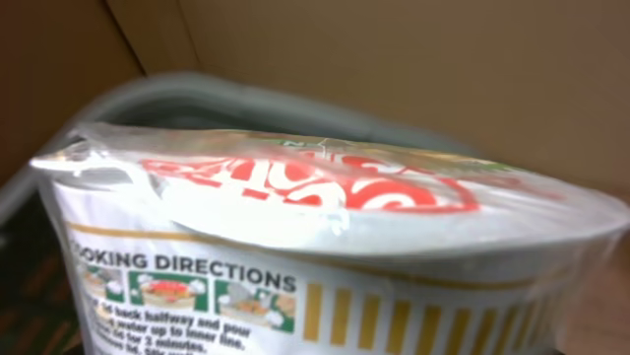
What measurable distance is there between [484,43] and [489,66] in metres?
0.035

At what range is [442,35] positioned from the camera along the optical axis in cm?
39.4

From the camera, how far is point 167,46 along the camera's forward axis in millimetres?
496

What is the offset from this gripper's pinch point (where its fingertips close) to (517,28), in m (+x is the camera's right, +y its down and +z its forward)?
(0.230, -0.204, 0.264)

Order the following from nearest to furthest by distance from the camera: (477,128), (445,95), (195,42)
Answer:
(445,95)
(477,128)
(195,42)

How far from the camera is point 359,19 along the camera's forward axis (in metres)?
0.413

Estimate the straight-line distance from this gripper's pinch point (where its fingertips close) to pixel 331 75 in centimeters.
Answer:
45.5

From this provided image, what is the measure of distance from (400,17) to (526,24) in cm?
13.9

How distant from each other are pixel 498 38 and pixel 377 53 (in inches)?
5.85

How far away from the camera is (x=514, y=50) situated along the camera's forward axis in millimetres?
382

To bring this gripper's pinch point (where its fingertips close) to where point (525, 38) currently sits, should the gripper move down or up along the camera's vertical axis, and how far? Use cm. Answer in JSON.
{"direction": "up", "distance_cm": 19.5}

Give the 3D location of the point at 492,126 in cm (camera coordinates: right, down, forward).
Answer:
(27.1, -7.9, 48.7)

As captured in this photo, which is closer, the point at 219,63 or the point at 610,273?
the point at 610,273

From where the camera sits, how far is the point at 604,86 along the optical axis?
38.2cm

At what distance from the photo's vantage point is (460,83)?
1.454ft

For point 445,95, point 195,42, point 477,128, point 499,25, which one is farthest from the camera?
point 195,42

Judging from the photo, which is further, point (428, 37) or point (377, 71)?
point (377, 71)

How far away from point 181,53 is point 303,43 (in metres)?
0.211

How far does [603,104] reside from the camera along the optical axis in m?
0.401

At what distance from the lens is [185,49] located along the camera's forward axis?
0.529 meters

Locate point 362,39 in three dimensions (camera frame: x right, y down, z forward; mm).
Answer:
(64, -189, 436)

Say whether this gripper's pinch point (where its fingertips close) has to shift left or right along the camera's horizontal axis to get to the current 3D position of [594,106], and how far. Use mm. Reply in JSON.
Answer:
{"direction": "right", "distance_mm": 360}

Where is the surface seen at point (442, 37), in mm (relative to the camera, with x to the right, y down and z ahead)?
(159, -176, 398)

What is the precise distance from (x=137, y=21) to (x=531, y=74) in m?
0.526

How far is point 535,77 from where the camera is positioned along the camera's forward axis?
40.0 cm

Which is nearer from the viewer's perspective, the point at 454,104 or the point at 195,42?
the point at 454,104

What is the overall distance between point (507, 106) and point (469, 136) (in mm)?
82
